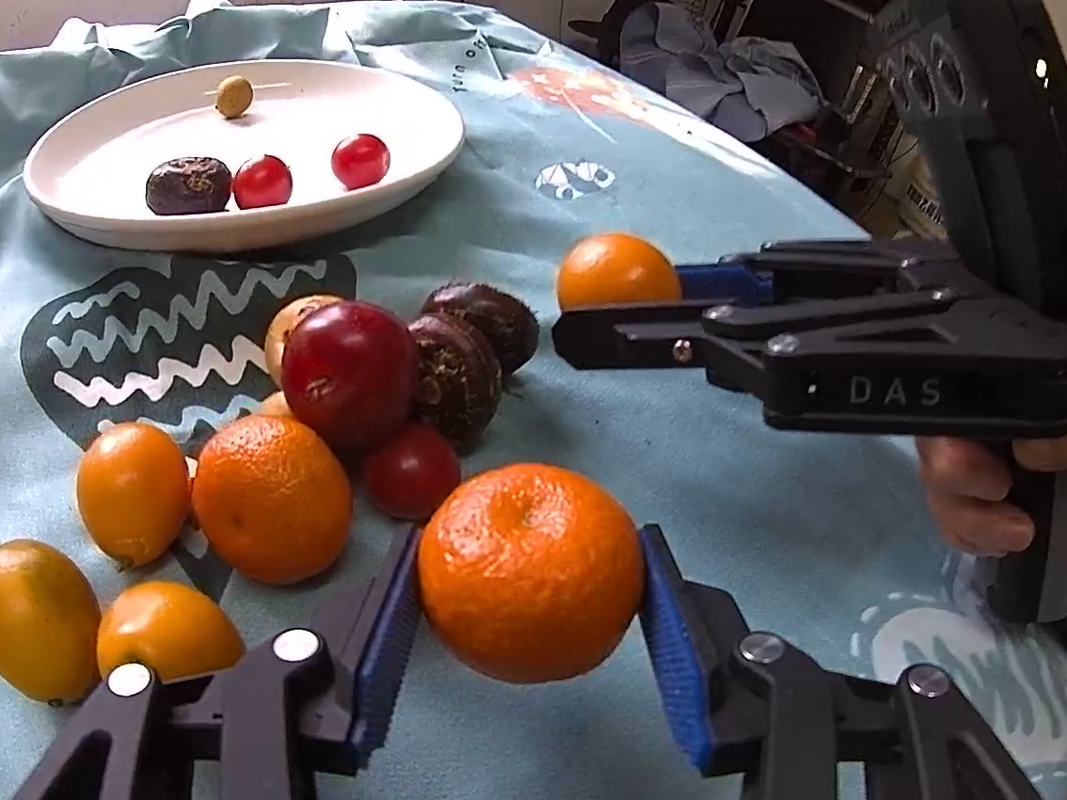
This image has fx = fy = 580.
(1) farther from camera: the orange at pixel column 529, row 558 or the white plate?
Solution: The white plate
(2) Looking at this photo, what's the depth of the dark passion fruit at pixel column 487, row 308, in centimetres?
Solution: About 19.0 cm
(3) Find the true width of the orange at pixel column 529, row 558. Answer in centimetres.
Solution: About 4.1 cm
